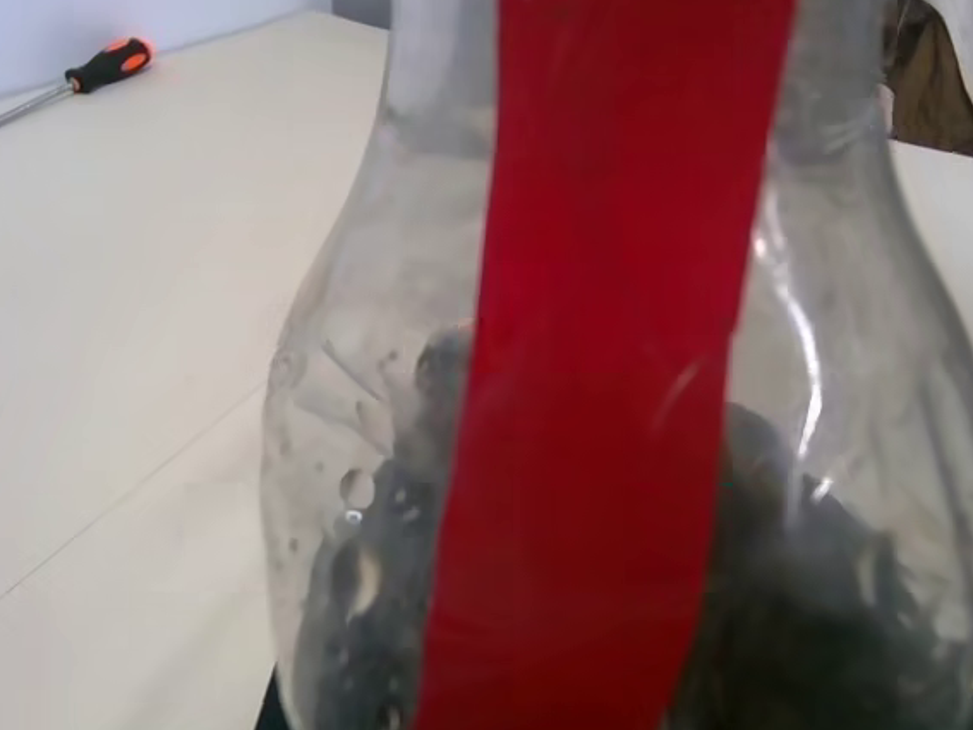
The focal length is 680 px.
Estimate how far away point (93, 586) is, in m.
0.230
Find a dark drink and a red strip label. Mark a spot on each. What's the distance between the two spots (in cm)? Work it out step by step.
Dark drink: pixel (807, 622), depth ≈ 6.2 cm
Red strip label: pixel (616, 365), depth ≈ 6.8 cm
Difference across the image ≈ 2.9 cm
Depth difference = 6.8 - 6.2 = 0.6 cm
Distance = √(difference across the image² + depth difference²) = √(2.9² + 0.6²) = 3.0 cm
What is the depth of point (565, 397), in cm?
6.8
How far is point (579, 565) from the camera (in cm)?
6.4
